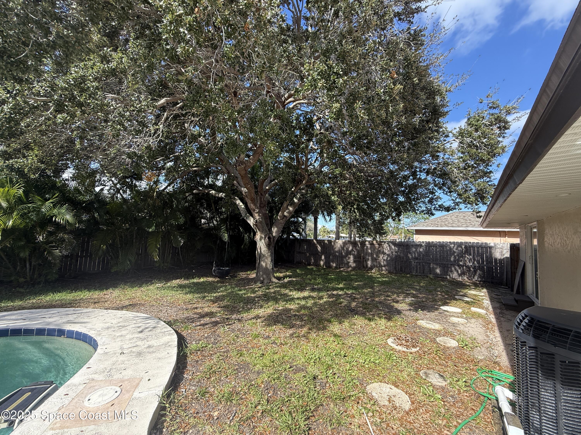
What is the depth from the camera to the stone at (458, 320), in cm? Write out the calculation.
Edge pixels: (449, 319), (467, 321)
Actual size parallel to the image plane: about 36.3 cm
Size in pixels = sqrt((467 - 449)^2 + (321 - 319)^2) = 18 px
Focal length: about 230 px
Distance from the camera = focal length * actual size / size in pixels = 230 * 36.3 / 18 = 463.8 cm
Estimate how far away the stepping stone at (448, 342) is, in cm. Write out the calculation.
Edge pixels: (435, 338), (458, 344)
Actual size parallel to the image plane: about 37.8 cm
Size in pixels = sqrt((458 - 435)^2 + (344 - 338)^2) = 24 px
Distance from the camera = focal length * actual size / size in pixels = 230 * 37.8 / 24 = 362.2 cm
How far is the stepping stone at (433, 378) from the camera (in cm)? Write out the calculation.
Edge pixels: (420, 371), (446, 384)
Actual size parallel to the image plane: about 34.1 cm
Size in pixels = sqrt((446 - 420)^2 + (384 - 371)^2) = 29 px
Distance from the camera = focal length * actual size / size in pixels = 230 * 34.1 / 29 = 270.4 cm
